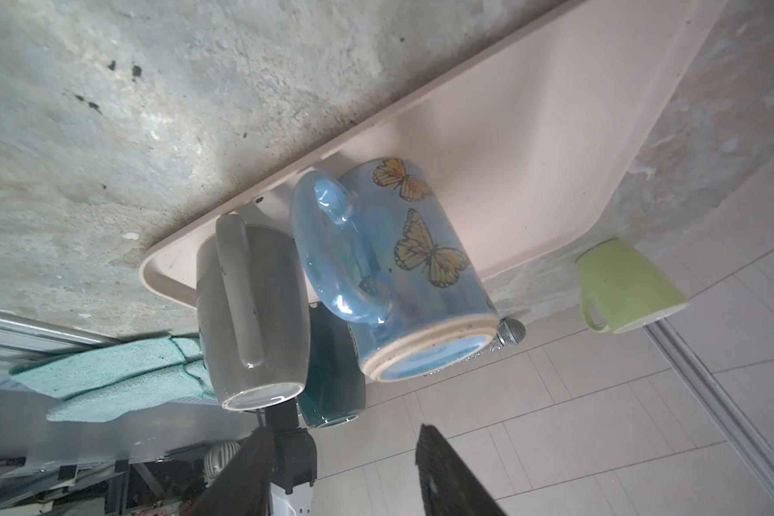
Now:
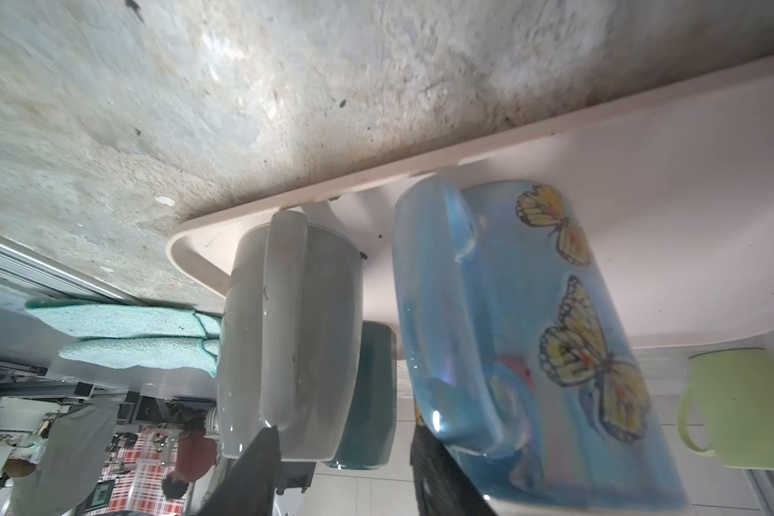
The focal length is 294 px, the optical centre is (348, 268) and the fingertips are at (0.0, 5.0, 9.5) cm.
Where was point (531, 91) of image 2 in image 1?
[357, 102]
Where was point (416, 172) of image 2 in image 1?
[305, 167]
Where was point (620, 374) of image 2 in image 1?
[442, 254]
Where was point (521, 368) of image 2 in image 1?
[387, 269]
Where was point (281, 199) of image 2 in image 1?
[220, 209]
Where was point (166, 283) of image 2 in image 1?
[140, 314]
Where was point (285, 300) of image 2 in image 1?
[237, 271]
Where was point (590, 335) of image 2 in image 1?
[422, 238]
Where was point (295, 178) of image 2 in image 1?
[227, 193]
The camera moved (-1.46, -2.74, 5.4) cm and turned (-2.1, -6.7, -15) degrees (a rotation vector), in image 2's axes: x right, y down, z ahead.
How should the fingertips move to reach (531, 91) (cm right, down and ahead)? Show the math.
Same point in image 1: (357, 102)
Lens distortion: small
With the camera's turn undone = (357, 102) rotated by (2.1, 6.7, 15) degrees = (438, 97)
Shift in x = 438 - 531 = -93 px
Pixels from centre = 438 - 348 = 90 px
Depth = (focal length * move right - pixels from centre * move ahead) / shift = (294 * (-1.46) - 90 * 5.4) / (-93) = (-429.24 - 486) / (-93) = -915.24 / (-93) = 9.8 cm
Right of the camera: about 6.1 cm
Down from the camera: about -5.6 cm
From the fingertips = (right, down, depth) - fingertips = (6.1, -5.6, 9.8) - (0.0, 5.0, 9.5) = (6.1, -10.6, 0.3) cm
Between the fingers? no
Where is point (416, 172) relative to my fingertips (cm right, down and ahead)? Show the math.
Same point in image 1: (305, 167)
Lens distortion: small
With the camera's turn undone = (305, 167) rotated by (2.1, 6.7, 15) degrees = (368, 152)
Shift in x = 368 - 416 = -48 px
Pixels from centre = 368 - 348 = 20 px
Depth = (focal length * move right - pixels from centre * move ahead) / shift = (294 * (-1.46) - 20 * 5.4) / (-48) = (-429.24 - 108) / (-48) = -537.24 / (-48) = 11.2 cm
Right of the camera: about 2.6 cm
Down from the camera: about -3.4 cm
From the fingertips = (right, down, depth) - fingertips = (2.6, -3.4, 11.2) - (0.0, 5.0, 9.5) = (2.6, -8.4, 1.7) cm
Between the fingers? no
